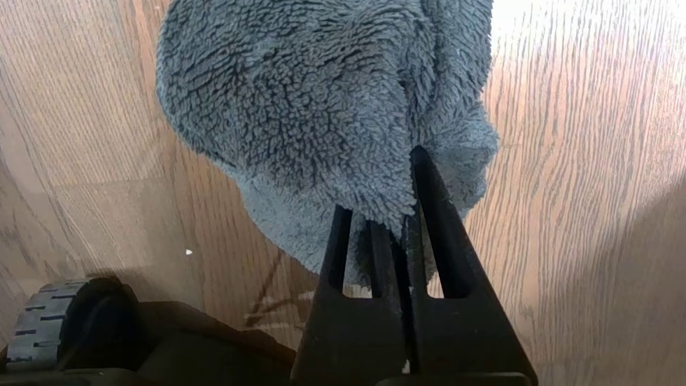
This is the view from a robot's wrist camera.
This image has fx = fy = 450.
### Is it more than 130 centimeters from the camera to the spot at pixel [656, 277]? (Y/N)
N

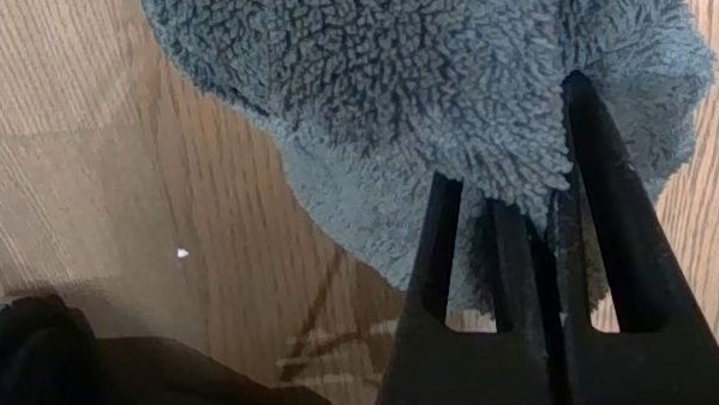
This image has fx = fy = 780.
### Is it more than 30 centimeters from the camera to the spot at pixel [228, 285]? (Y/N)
Y

